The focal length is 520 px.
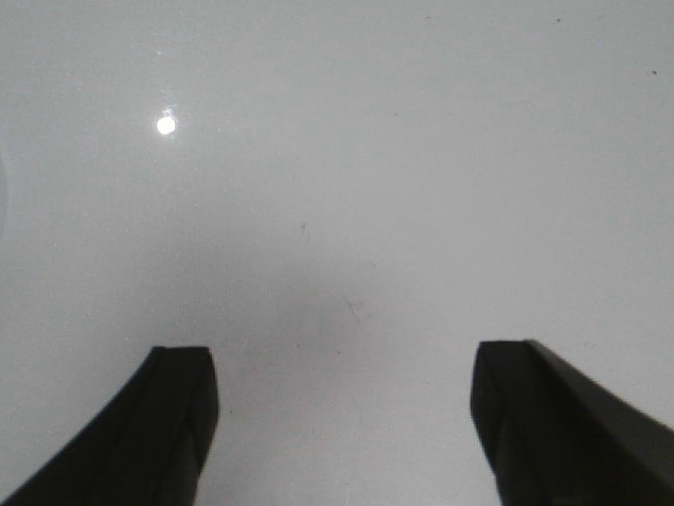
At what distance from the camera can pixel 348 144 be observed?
0.360m

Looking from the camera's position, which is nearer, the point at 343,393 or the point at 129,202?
the point at 343,393

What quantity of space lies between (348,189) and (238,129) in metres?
0.087

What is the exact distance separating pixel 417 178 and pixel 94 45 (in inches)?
9.79

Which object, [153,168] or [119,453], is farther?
[153,168]

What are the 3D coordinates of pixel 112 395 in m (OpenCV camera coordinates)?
(-0.130, 0.082, 0.305)

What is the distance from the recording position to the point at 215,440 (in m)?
0.301

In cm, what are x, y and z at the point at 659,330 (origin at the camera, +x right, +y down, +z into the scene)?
(20.3, 4.9, 33.4)

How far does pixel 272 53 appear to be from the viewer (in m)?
0.378

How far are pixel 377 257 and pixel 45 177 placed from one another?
0.223 metres

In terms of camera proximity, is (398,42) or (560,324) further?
(398,42)

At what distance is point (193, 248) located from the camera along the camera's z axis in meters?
0.333

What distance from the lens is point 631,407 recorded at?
86mm

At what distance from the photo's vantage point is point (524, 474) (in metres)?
0.087

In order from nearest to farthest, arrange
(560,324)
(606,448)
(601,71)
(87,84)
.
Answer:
(606,448) < (560,324) < (87,84) < (601,71)

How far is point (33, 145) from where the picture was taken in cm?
34.7

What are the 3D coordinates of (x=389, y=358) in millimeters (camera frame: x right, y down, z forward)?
(32, 64, 320)

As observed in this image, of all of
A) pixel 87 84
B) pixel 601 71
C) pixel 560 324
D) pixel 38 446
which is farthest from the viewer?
pixel 601 71

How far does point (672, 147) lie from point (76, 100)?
1.372 ft

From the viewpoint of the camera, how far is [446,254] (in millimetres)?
341

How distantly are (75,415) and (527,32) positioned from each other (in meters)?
0.402

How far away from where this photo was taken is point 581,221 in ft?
1.159

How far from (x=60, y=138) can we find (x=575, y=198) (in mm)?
350
